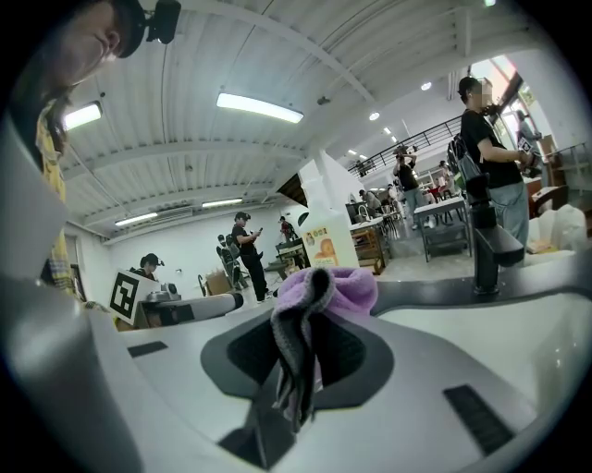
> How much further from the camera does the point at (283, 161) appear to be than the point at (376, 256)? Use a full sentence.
The front-to-back separation from the point at (376, 256) back to the point at (283, 161) is 3.9 ft.
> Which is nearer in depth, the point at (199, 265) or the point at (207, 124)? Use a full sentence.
Of the point at (199, 265) and the point at (207, 124), the shallower in depth is the point at (207, 124).
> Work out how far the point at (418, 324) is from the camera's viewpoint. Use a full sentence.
The point at (418, 324) is at a depth of 0.5 ft.
